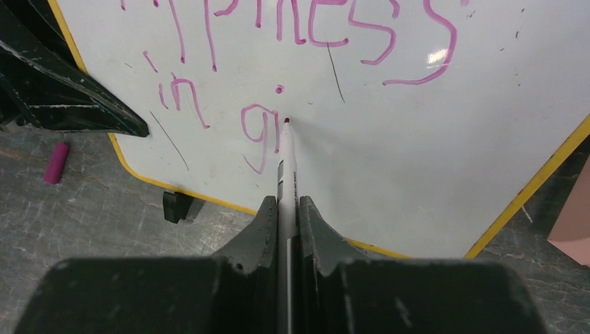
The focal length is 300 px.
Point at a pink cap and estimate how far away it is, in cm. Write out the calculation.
Position in the image: (58, 163)
Edge pixels: (50, 183), (63, 142)
Size in the image = sqrt((63 - 50)^2 + (183 - 142)^2) = 43 px
Actual size ≈ 4.3 cm
Distance = focal length * actual size / size in the image = 300 * 4.3 / 43 = 30.0 cm
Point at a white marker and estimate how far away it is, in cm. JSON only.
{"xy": [286, 163], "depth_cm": 15.2}
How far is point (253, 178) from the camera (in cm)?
23.7
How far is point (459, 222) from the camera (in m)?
0.210
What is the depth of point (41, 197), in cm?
30.6
